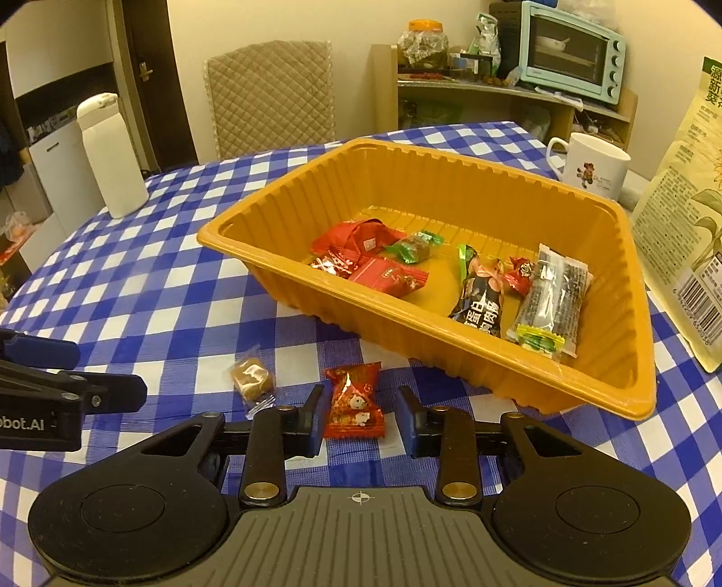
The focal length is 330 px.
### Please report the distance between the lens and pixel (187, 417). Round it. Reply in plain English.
Estimated at 18 centimetres.

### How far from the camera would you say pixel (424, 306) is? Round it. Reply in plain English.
I'd estimate 23 centimetres.

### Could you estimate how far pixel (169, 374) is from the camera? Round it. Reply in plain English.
Somewhere near 20 centimetres.

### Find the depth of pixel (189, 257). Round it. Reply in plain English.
That's 30 centimetres.

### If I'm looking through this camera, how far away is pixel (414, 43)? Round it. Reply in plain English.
About 81 centimetres from the camera.

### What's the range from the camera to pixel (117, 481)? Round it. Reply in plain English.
Around 5 centimetres.

